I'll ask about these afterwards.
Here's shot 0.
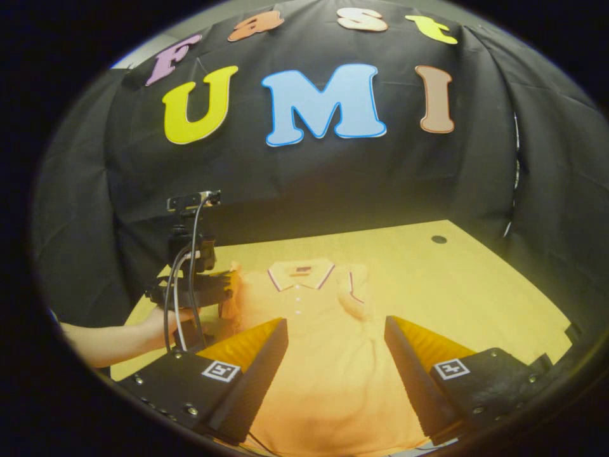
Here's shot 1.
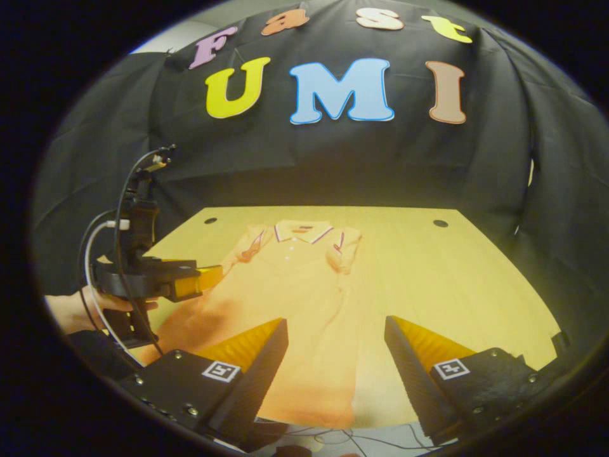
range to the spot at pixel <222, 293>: 0.378 m.
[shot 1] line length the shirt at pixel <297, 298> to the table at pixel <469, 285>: 0.365 m.
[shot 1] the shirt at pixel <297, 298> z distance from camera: 0.364 m.
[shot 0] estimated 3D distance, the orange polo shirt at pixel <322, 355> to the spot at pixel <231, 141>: 0.650 m.
